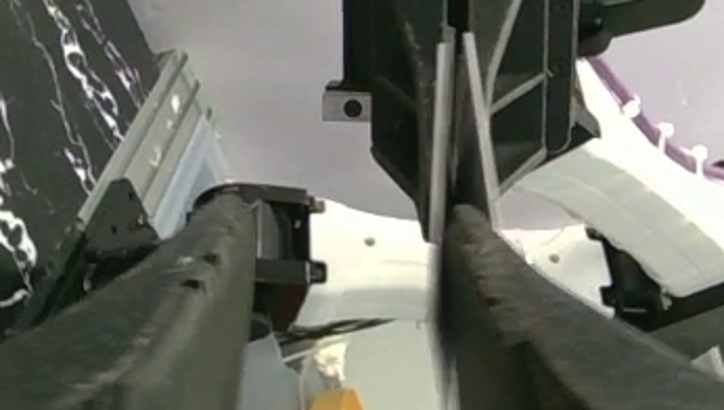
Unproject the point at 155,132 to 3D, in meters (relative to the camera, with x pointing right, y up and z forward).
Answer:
(-0.164, 0.059, 0.720)

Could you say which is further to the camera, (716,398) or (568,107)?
(568,107)

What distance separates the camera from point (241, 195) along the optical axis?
1.754 feet

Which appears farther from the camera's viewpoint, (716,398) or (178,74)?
(178,74)

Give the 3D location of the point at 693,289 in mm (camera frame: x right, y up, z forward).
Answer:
(192, -48, 531)

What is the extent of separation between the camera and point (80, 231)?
1.935ft

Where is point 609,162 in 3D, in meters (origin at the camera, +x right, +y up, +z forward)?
(0.122, 0.022, 0.445)

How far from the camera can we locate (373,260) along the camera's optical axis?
1.779 ft

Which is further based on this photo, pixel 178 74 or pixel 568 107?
pixel 178 74

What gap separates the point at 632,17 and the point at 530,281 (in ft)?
0.915

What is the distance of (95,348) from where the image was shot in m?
0.086

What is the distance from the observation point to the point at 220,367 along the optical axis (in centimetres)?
11.9

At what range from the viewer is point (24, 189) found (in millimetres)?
538

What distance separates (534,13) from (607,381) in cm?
20.2

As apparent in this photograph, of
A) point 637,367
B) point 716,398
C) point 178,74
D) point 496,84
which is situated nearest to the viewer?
point 716,398

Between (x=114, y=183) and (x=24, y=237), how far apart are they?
0.117 meters

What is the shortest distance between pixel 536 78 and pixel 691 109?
594 mm

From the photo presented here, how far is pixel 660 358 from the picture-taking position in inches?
3.29

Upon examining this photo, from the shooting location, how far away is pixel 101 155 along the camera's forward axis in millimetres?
638

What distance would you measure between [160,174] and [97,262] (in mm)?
157

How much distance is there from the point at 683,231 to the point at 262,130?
45.2 cm

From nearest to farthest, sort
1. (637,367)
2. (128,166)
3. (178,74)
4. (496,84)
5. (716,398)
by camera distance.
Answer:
(716,398)
(637,367)
(496,84)
(128,166)
(178,74)

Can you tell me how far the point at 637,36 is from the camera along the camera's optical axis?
2.509 feet
